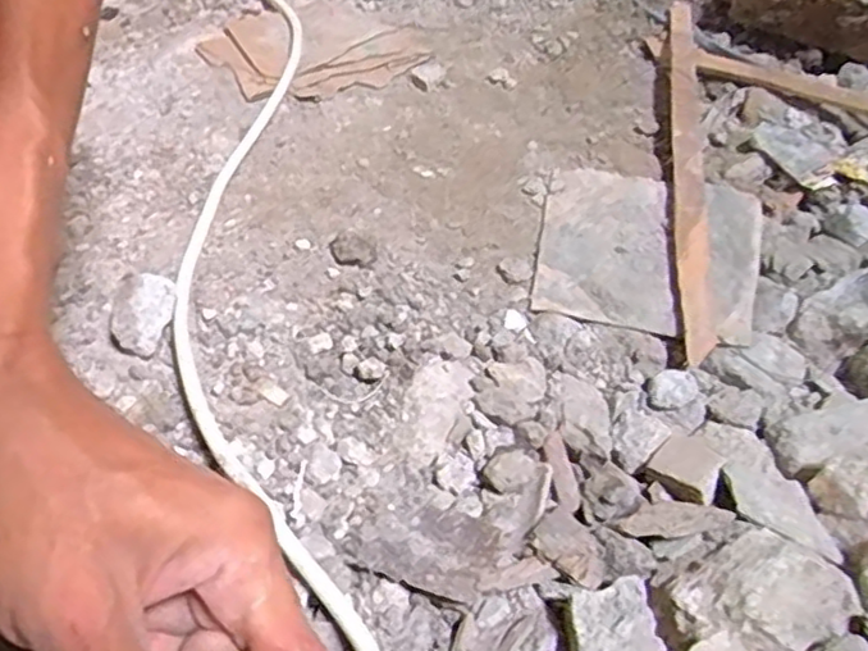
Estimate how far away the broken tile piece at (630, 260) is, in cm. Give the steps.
Endpoints: (538, 240), (758, 270)
Physical size ≈ 15.3 cm
Size in the image = sqrt((758 - 538)^2 + (270 - 240)^2) = 222 px
Focal length ≈ 770 px
Distance = focal length * physical size / size in the image = 770 * 15.3 / 222 = 53.1 cm
